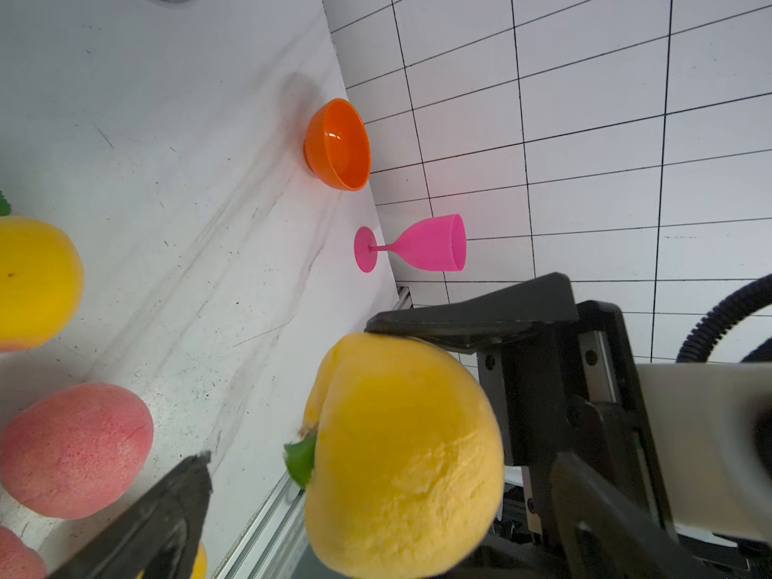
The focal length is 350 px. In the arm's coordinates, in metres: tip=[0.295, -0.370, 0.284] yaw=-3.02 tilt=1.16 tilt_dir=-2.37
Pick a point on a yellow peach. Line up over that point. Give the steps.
Yellow peach: at (402, 454)
Where the gripper would land: (11, 384)
Error right in the image ≈ 0.003 m
Error up in the image ≈ 0.004 m
Image right, in the arm's axes = (cos(yaw), sin(yaw)) = (cos(-3.02), sin(-3.02)) = (-0.993, -0.121)
Image up, in the arm's axes = (-sin(yaw), cos(yaw)) = (0.121, -0.993)
Move = error right × image right + error up × image up = 0.003 × (-0.993, -0.121) + 0.004 × (0.121, -0.993) = (-0.002, -0.004) m
New position = tip + move = (0.295, -0.370) + (-0.002, -0.004) = (0.293, -0.374) m
Length of the move = √((-0.002)² + (-0.004)²) = 0.004 m
Lined up to begin with (within 0.02 m)? 0.004 < 0.02, so yes
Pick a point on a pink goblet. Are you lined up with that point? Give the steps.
Pink goblet: at (429, 243)
Where the gripper would land: (11, 384)
Error right in the image ≈ 0.388 m
Error up in the image ≈ 0.138 m
Image right, in the arm's axes = (cos(yaw), sin(yaw)) = (cos(-3.02), sin(-3.02)) = (-0.993, -0.121)
Image up, in the arm's axes = (-sin(yaw), cos(yaw)) = (0.121, -0.993)
Move = error right × image right + error up × image up = 0.388 × (-0.993, -0.121) + 0.138 × (0.121, -0.993) = (-0.369, -0.184) m
New position = tip + move = (0.295, -0.370) + (-0.369, -0.184) = (-0.074, -0.554) m
Length of the move = √((-0.369)² + (-0.184)²) = 0.412 m
Lined up (within 0.02 m)? 0.412 ≥ 0.02, so no
